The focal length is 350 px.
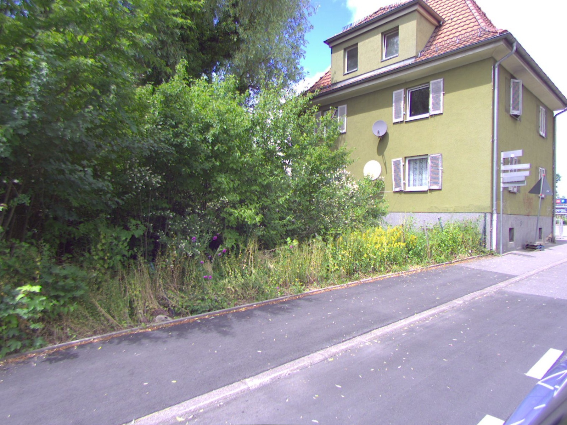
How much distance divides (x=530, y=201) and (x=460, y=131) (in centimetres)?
505

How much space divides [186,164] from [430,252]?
723 centimetres

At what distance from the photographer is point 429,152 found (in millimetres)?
13841

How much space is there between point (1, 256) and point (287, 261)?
431cm

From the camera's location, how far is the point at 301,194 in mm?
8869

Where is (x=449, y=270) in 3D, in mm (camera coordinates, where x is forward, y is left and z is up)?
(8702, -3996, -1348)

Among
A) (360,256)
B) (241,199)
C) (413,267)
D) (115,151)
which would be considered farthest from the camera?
(413,267)

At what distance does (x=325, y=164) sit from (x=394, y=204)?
7.18m

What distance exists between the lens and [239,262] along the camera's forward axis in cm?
664

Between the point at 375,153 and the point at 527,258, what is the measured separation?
6.67 metres

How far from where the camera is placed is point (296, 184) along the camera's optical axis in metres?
8.73

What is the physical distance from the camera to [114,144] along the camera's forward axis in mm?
4791

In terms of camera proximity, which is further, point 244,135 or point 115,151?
point 244,135

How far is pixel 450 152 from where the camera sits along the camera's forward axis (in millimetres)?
13154

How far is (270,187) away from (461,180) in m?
8.58

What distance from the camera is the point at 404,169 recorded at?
14.5 meters

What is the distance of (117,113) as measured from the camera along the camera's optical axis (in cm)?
526

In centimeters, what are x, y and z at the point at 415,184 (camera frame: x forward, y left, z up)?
(1432, -527, 107)

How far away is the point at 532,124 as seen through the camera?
15301 mm

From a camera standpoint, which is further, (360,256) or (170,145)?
(360,256)

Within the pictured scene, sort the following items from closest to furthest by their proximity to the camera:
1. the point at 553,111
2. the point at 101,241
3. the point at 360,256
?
the point at 101,241 < the point at 360,256 < the point at 553,111

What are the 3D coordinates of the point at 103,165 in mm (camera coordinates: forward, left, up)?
(6272, 3298, 818)

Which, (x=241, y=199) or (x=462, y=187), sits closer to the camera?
(x=241, y=199)
